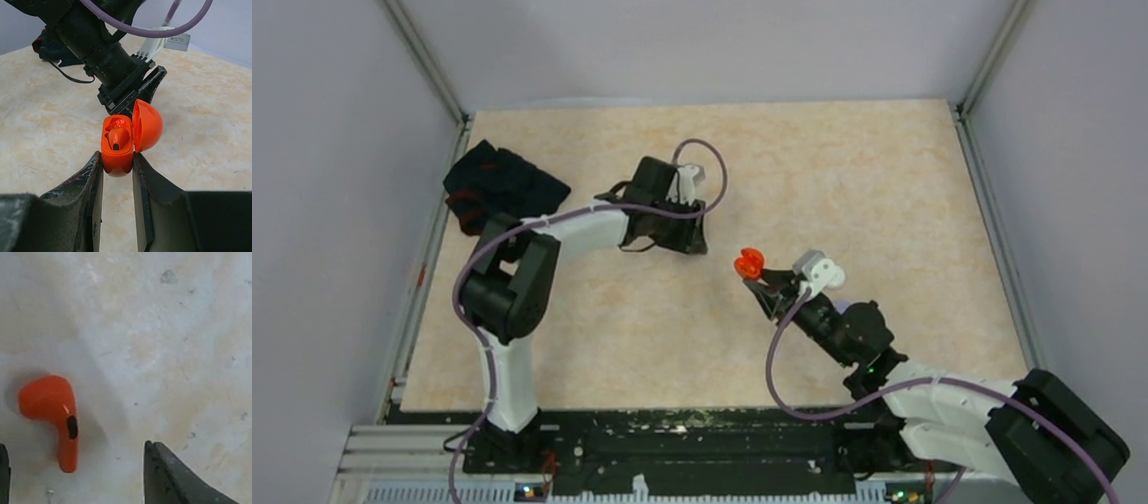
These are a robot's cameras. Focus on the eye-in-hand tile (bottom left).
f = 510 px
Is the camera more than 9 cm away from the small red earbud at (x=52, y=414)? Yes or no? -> yes
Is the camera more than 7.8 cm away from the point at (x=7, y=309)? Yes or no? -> yes
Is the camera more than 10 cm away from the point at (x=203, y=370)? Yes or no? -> yes
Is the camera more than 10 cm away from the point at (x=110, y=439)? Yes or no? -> yes
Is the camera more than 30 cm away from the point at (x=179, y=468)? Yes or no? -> no
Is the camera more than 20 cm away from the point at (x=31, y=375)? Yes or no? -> no
